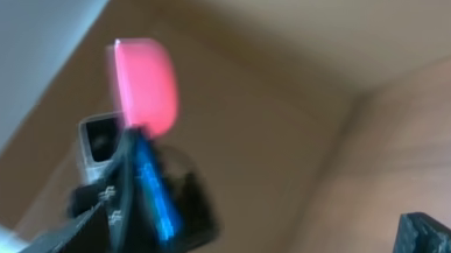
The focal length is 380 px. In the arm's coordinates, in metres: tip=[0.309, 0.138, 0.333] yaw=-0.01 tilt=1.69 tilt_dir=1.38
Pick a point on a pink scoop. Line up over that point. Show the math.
Pink scoop: at (143, 71)
Where the gripper would land: below the image
Error right in the image ≈ -0.029 m
Error up in the image ≈ 0.156 m
Image right, in the arm's axes = (cos(yaw), sin(yaw)) = (cos(-0.01), sin(-0.01)) = (1.000, -0.010)
Image up, in the arm's axes = (-sin(yaw), cos(yaw)) = (0.010, 1.000)
Move = error right × image right + error up × image up = -0.029 × (1.000, -0.010) + 0.156 × (0.010, 1.000) = (-0.027, 0.156) m
Target = tip + move = (0.309, 0.138) + (-0.027, 0.156) = (0.282, 0.294) m
Length of the move = √((-0.027)² + 0.156²) = 0.158 m
Lined up before moving (within 0.02 m)? 0.158 ≥ 0.02, so no
